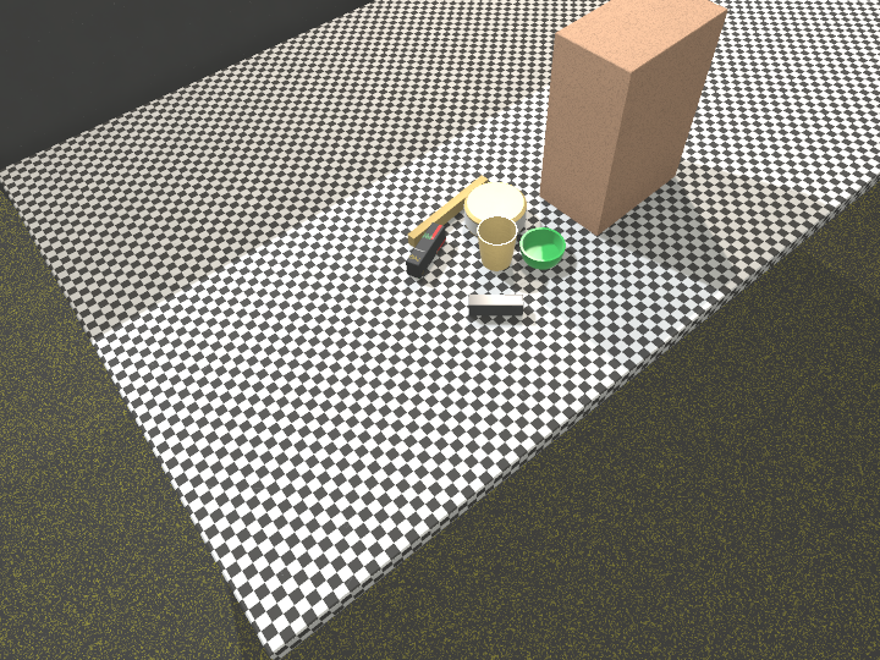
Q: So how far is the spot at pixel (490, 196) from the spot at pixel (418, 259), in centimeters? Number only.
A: 14
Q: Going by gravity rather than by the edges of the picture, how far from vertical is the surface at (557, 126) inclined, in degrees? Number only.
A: 0
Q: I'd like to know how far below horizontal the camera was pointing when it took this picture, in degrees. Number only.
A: 55
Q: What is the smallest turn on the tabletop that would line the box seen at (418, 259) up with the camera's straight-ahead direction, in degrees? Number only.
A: 31
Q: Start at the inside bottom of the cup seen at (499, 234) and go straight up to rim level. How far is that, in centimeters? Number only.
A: 5
